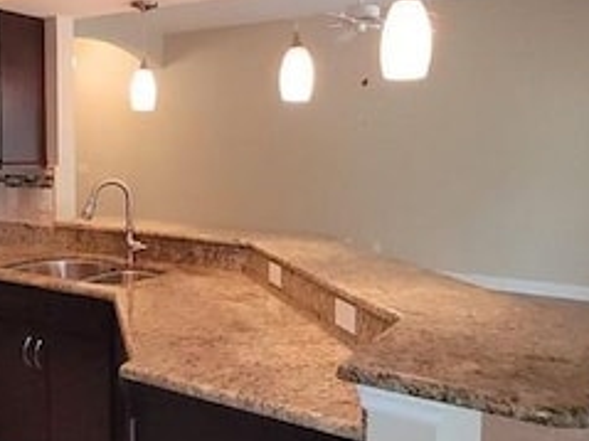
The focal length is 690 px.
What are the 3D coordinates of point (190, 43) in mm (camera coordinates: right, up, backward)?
(-1246, 2075, -7982)

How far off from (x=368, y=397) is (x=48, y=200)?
266 cm

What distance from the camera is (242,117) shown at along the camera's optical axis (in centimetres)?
781

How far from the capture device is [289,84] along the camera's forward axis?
8.19 ft

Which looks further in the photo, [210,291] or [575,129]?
[575,129]

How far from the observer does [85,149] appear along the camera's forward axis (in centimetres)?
808

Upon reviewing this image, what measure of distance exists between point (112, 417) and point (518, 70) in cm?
537

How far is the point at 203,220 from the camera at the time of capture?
8.19 metres

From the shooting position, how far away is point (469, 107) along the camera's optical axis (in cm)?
690

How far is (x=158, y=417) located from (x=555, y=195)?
570cm

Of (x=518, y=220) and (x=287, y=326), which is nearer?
(x=287, y=326)

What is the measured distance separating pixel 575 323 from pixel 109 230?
2257 mm

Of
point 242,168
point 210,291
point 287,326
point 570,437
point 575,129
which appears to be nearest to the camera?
point 287,326

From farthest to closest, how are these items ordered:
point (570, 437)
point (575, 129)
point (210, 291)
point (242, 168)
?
point (242, 168) > point (575, 129) > point (570, 437) > point (210, 291)

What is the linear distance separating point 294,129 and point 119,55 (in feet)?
7.10

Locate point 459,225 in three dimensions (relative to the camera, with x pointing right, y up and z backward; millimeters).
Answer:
(1535, -51, -7036)

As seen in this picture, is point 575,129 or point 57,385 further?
point 575,129

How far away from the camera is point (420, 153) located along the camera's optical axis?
7130 millimetres

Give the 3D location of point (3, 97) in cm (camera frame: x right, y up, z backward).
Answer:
(-142, 60, -317)

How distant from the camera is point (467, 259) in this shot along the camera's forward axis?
707 centimetres

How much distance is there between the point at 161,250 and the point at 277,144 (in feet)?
15.4

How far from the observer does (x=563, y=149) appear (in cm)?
660

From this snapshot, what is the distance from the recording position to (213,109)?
793 cm
